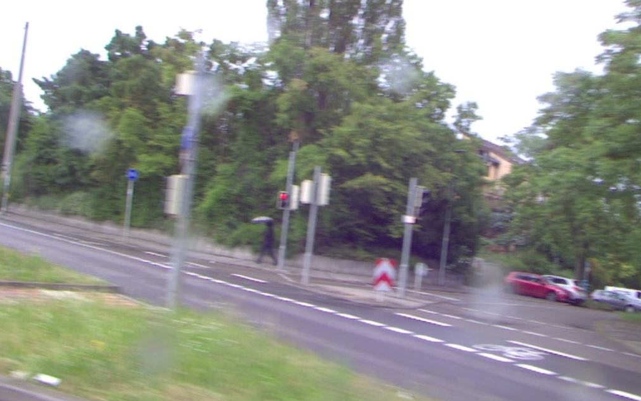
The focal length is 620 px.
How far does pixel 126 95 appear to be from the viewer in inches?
1188

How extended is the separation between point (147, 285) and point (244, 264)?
11.0 m

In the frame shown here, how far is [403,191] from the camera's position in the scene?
24.7 metres

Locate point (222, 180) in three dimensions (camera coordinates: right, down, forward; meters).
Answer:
(-4.09, -0.79, 26.83)

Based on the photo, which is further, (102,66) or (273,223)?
(102,66)

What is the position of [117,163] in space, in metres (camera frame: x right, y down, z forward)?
(-8.87, -1.55, 28.49)

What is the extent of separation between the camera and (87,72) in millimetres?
33886

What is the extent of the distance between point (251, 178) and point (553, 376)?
791 inches

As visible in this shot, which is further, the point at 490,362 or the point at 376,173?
the point at 376,173

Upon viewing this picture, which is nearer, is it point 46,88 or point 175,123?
point 175,123

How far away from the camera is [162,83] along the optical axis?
2760 centimetres

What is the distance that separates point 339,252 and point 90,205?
15.2m

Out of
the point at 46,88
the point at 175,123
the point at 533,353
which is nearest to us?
the point at 533,353

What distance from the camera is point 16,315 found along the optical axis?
5.91 m

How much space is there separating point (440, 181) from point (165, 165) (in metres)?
11.6

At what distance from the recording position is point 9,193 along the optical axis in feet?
136

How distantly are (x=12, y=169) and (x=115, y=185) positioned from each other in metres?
17.1

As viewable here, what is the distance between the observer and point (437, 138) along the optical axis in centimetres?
2725

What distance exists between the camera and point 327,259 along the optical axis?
81.9 ft

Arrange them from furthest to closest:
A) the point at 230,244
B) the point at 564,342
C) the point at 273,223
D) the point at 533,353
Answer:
the point at 230,244 > the point at 273,223 > the point at 564,342 > the point at 533,353

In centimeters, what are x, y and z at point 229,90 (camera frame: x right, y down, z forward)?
(-369, -431, 2629)

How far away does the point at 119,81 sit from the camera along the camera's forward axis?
33227 millimetres

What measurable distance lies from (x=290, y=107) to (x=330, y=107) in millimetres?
5741
